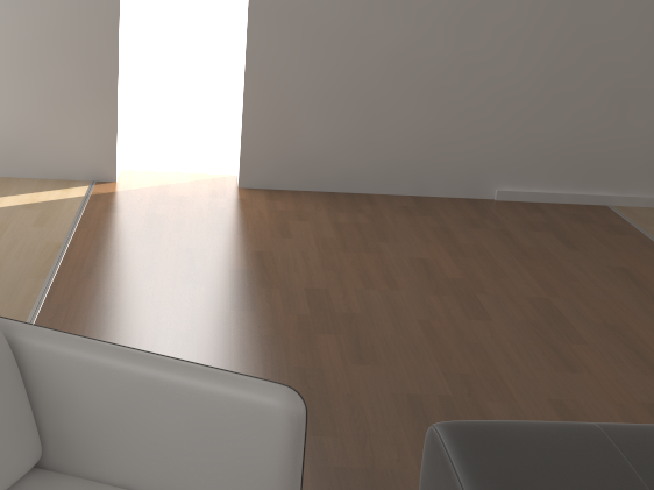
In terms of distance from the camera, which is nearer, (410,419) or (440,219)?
(410,419)

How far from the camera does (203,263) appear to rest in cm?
463

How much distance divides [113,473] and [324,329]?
6.28 feet

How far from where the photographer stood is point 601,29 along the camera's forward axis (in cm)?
586

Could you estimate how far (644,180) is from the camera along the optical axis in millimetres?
6169

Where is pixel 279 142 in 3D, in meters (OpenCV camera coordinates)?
(-0.27, -0.58, 5.87)

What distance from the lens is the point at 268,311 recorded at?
13.6ft

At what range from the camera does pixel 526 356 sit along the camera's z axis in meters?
3.93

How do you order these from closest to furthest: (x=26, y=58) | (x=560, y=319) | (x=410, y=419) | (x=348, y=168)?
(x=410, y=419) < (x=560, y=319) < (x=26, y=58) < (x=348, y=168)

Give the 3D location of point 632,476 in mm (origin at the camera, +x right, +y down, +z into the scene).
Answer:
(693, 526, 2433)

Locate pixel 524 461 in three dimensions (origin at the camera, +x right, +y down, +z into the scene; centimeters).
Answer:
(46, 50, 246)

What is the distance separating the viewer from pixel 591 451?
2.53 metres

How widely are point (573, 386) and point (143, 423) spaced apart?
2.04 m

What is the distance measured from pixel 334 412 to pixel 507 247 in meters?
2.13

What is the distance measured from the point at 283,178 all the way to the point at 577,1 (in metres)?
1.90

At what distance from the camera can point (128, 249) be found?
4.73 meters

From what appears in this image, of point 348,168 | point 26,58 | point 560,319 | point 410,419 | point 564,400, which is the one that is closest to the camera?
point 410,419

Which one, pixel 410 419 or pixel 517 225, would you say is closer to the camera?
pixel 410 419

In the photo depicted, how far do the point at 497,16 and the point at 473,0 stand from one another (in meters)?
0.17

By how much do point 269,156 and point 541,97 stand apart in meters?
1.58

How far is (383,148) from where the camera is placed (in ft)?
19.5

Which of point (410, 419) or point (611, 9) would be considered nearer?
point (410, 419)

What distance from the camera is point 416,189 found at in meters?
6.04
